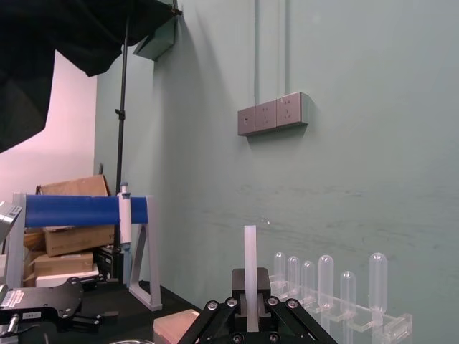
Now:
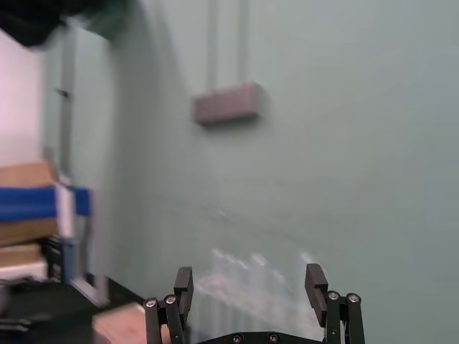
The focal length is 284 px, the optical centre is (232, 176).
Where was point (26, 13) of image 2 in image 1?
[89, 45]
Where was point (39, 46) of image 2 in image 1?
[101, 74]
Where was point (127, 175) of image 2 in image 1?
[174, 187]
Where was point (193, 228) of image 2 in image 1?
[239, 238]
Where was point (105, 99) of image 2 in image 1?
[153, 117]
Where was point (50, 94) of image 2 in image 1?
[103, 115]
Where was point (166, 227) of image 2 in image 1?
[212, 238]
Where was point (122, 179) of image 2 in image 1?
[169, 192]
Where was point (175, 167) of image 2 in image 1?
[221, 178]
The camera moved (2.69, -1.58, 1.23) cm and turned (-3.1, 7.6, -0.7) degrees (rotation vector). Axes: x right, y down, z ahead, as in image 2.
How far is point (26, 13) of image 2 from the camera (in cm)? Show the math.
Same point in image 1: (89, 45)
Lens distortion: small
Corrected for the turn = (89, 45) rotated by (3.1, -7.6, 0.7) degrees = (35, 12)
Parallax in x = 35 - 26 = 9 px, too small to triangulate
Estimated depth ≈ 104.2 cm
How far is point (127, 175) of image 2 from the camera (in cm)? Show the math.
Same point in image 1: (174, 187)
Lens distortion: small
Corrected for the turn = (174, 187) rotated by (3.1, -7.6, 0.7) degrees = (133, 171)
Parallax in x = 133 - 127 = 6 px, too small to triangulate
Estimated depth ≈ 130.9 cm
